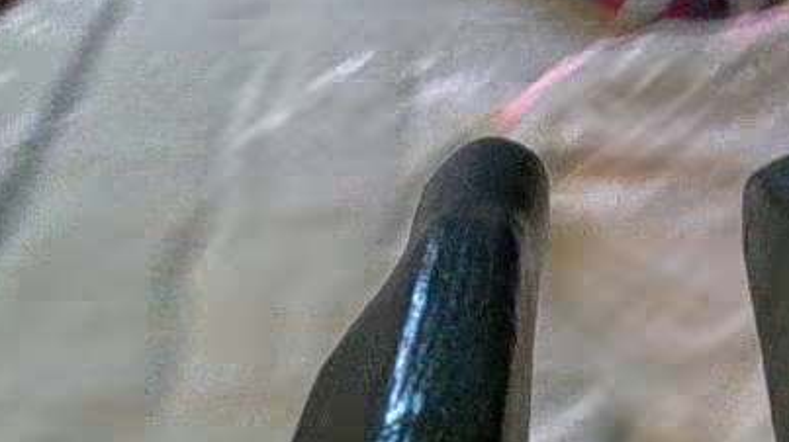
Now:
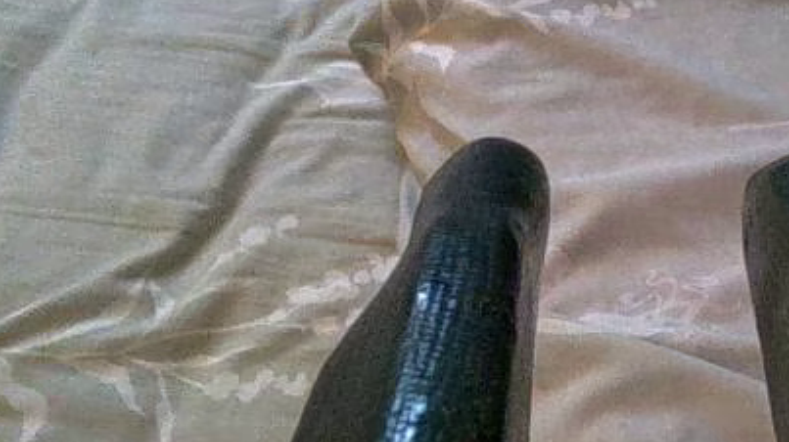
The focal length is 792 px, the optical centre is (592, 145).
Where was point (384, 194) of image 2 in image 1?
[550, 338]
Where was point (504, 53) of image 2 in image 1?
[656, 189]
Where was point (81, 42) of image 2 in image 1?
[230, 230]
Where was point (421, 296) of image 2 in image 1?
on the gripper
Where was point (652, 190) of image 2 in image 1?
out of view
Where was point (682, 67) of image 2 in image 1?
out of view
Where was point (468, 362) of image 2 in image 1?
on the gripper
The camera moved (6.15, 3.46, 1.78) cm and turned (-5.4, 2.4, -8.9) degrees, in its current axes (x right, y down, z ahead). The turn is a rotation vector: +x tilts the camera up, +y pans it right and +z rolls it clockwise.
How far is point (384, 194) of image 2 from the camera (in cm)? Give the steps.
Same point in image 1: (550, 338)
Lens distortion: small
With the camera's turn undone = (550, 338) rotated by (5.4, -2.4, 8.9) degrees = (495, 250)
Parallax in x = 495 - 384 = 111 px
Pixels from centre = 495 - 592 = -97 px
Depth = (focal length × move right - pixels from centre × move ahead) / parallax = (792 × 6.15 - (-97) × 1.78) / 111 = (4870.8 - (-172.66)) / 111 = 5043.46 / 111 = 45.4 cm
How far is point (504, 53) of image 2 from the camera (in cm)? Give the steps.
Same point in image 1: (656, 189)
Lens distortion: small
With the camera's turn undone = (656, 189) rotated by (5.4, -2.4, 8.9) degrees = (621, 121)
Parallax in x = 621 - 504 = 117 px
Pixels from centre = 621 - 592 = 29 px
Depth = (focal length × move right - pixels from centre × move ahead) / parallax = (792 × 6.15 - 29 × 1.78) / 117 = (4870.8 - 51.62) / 117 = 4819.18 / 117 = 41.2 cm
